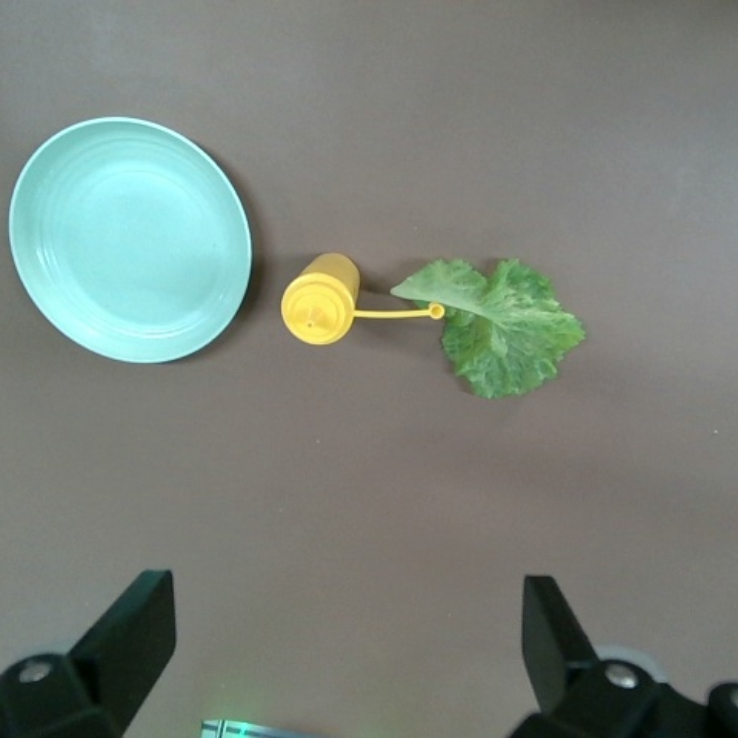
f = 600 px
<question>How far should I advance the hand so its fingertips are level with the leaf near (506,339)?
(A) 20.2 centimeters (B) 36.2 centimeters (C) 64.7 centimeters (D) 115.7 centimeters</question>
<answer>(B)</answer>
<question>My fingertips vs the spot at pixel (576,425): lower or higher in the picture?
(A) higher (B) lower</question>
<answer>(B)</answer>
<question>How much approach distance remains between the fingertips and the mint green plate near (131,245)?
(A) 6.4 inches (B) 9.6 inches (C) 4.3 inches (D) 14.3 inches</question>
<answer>(D)</answer>
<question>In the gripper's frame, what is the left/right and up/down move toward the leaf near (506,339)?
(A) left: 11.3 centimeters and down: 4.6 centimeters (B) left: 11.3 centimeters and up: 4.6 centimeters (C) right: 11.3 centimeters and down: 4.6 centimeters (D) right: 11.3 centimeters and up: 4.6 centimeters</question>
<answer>(D)</answer>
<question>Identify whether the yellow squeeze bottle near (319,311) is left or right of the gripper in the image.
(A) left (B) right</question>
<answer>(A)</answer>
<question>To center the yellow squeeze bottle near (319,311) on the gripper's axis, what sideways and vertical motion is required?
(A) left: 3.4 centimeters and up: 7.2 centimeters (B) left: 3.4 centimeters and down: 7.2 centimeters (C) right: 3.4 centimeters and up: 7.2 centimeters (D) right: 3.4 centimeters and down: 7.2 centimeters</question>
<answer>(A)</answer>
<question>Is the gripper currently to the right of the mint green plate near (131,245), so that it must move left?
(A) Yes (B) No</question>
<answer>(A)</answer>
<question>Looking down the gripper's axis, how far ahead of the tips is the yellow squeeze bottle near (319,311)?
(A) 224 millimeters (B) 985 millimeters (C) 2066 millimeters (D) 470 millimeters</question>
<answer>(A)</answer>
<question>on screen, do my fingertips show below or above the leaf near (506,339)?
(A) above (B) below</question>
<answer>(B)</answer>
